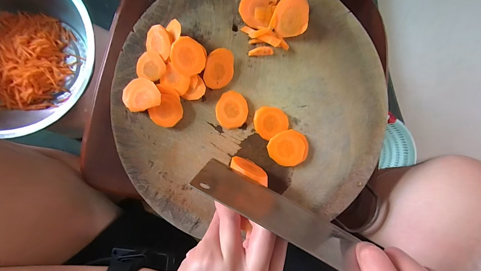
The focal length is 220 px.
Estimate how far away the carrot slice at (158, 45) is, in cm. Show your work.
Opposite edges: (162, 26), (162, 59)
True size: about 3.8 cm
Apparent size = 59 - 26 = 33 px
Depth = focal length * true size / apparent size = 220 * 3.8 / 33 = 25.3 cm
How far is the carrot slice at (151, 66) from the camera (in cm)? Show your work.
Opposite edges: (153, 50), (153, 81)
True size: about 3.6 cm
Apparent size = 81 - 50 = 31 px
Depth = focal length * true size / apparent size = 220 * 3.6 / 31 = 25.5 cm
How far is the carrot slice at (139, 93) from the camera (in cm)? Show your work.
Opposite edges: (122, 95), (161, 95)
True size: about 4.5 cm
Apparent size = 161 - 122 = 39 px
Depth = focal length * true size / apparent size = 220 * 4.5 / 39 = 25.4 cm
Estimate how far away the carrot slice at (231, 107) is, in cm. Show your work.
Opposite edges: (231, 90), (231, 129)
True size: about 4.7 cm
Apparent size = 129 - 90 = 39 px
Depth = focal length * true size / apparent size = 220 * 4.7 / 39 = 26.5 cm
